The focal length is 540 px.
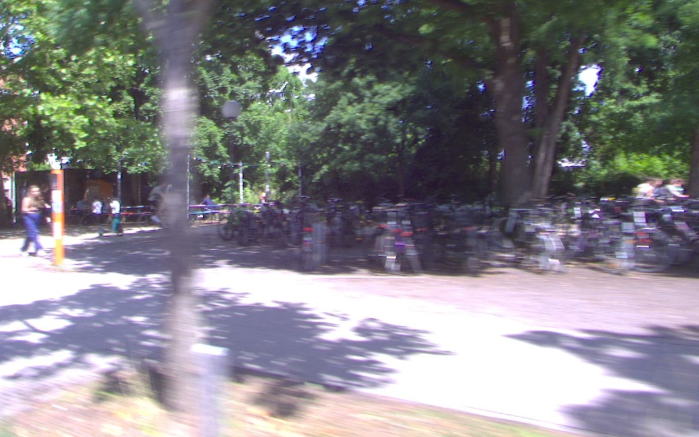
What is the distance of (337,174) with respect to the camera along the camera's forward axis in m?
25.0

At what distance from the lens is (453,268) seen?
32.1 ft

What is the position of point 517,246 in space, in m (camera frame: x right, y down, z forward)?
(3.55, 0.57, 12.24)

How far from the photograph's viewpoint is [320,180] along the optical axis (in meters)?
28.7

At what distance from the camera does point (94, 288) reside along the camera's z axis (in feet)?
25.4

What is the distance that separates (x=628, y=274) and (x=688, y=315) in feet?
8.45

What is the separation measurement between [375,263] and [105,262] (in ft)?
17.6

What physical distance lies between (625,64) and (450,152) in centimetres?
883

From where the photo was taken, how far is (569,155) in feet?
119

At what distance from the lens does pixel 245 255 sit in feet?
38.8

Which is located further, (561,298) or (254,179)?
(254,179)

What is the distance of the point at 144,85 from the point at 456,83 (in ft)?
49.5

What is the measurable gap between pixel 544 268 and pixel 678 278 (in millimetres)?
1838

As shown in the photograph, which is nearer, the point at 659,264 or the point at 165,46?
the point at 165,46

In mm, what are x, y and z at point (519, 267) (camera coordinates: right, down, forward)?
(2955, 818, 10091)

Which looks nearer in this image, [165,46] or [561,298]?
[165,46]

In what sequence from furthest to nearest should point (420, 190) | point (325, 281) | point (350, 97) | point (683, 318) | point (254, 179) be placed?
point (254, 179)
point (420, 190)
point (350, 97)
point (325, 281)
point (683, 318)

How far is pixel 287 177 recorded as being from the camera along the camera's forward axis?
30.5 metres

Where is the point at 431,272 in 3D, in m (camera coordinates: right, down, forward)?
(1.31, 0.86, 9.24)

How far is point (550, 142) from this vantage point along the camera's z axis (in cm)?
2120

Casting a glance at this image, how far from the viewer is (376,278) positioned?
28.4 ft

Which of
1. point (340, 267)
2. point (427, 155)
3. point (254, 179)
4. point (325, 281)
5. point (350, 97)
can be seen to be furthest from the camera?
point (254, 179)

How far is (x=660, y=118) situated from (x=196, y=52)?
23464mm
